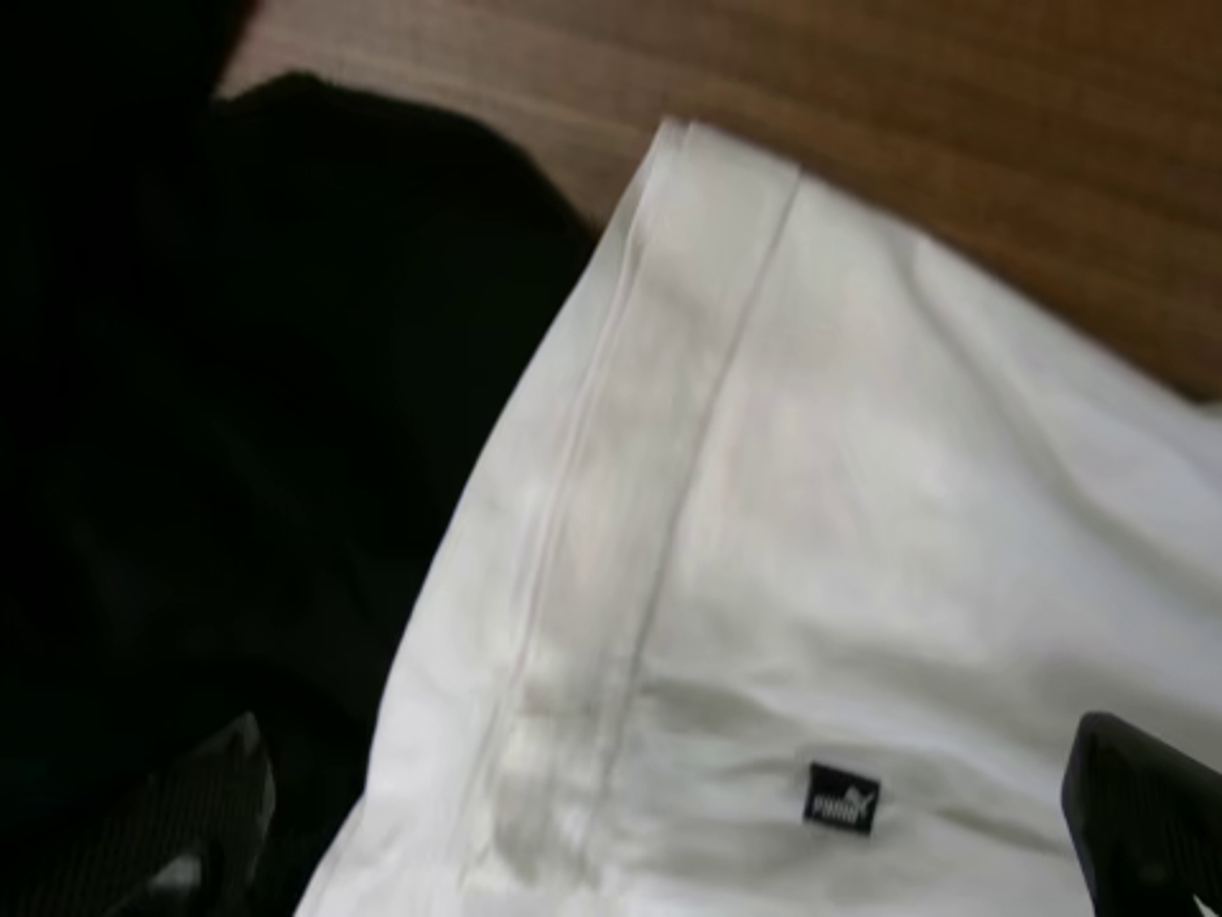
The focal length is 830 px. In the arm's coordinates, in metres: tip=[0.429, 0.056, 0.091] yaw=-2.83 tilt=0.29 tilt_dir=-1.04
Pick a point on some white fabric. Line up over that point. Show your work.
White fabric: pixel (856, 536)
Going straight down, the gripper lands at: (695, 544)
Offset right in the image ≈ 0.037 m
Offset up in the image ≈ 0.001 m
Image right, in the arm's axes = (cos(yaw), sin(yaw)) = (cos(-2.83), sin(-2.83)) = (-0.952, -0.307)
Image up, in the arm's axes = (-sin(yaw), cos(yaw)) = (0.307, -0.952)
Move = offset right × image right + offset up × image up = 0.037 × (-0.952, -0.307) + 0.001 × (0.307, -0.952) = (-0.035, -0.012) m
Target = tip + move = (0.429, 0.056) + (-0.035, -0.012) = (0.394, 0.044) m
Distance to move = √((-0.035)² + (-0.012)²) = 0.037 m
Already lined up (within 0.02 m)? 0.037 ≥ 0.02, so no
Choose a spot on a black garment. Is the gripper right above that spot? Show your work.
Black garment: pixel (210, 304)
Going straight down, the gripper lands at: (695, 544)
Offset right in the image ≈ -0.099 m
Offset up in the image ≈ 0.051 m
Image right, in the arm's axes = (cos(yaw), sin(yaw)) = (cos(-2.83), sin(-2.83)) = (-0.952, -0.307)
Image up, in the arm's axes = (-sin(yaw), cos(yaw)) = (0.307, -0.952)
Move = offset right × image right + offset up × image up = -0.099 × (-0.952, -0.307) + 0.051 × (0.307, -0.952) = (0.110, -0.018) m
Target = tip + move = (0.429, 0.056) + (0.110, -0.018) = (0.539, 0.038) m
Distance to move = √(0.110² + (-0.018)²) = 0.111 m
Lined up (within 0.02 m)? 0.111 ≥ 0.02, so no
